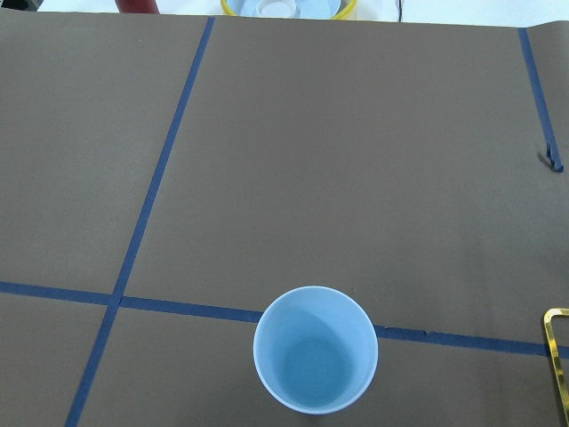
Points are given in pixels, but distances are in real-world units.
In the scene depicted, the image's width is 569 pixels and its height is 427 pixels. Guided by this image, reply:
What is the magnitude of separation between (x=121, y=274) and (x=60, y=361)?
8.5cm

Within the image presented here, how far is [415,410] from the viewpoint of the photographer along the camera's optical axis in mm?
309

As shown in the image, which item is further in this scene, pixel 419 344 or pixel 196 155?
pixel 196 155

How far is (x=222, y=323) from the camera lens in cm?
35.0

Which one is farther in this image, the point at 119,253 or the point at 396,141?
the point at 396,141

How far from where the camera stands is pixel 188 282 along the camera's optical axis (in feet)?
1.215

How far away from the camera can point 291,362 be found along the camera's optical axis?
0.329 m

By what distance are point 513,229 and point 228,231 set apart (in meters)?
0.264

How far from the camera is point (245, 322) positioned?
1.147 feet

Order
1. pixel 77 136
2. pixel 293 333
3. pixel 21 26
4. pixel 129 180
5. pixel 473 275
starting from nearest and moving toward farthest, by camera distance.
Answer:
pixel 293 333, pixel 473 275, pixel 129 180, pixel 77 136, pixel 21 26

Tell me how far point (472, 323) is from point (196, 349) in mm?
228

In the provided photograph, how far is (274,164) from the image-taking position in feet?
1.415

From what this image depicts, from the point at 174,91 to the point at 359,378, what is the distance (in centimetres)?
38.2

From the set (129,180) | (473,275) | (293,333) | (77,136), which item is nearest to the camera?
(293,333)

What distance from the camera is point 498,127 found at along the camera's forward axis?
44.0 cm

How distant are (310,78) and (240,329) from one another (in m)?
0.303

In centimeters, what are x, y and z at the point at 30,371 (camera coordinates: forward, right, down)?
(33.8, -20.9, 12.8)

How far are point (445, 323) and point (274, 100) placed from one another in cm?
29.8

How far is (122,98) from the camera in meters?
0.491

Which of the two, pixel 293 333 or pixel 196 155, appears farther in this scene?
pixel 196 155

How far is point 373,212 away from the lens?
397mm

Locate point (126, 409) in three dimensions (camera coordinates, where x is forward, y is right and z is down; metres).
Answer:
(0.320, -0.123, 0.150)

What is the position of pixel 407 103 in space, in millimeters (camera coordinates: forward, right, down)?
(464, 138, -126)
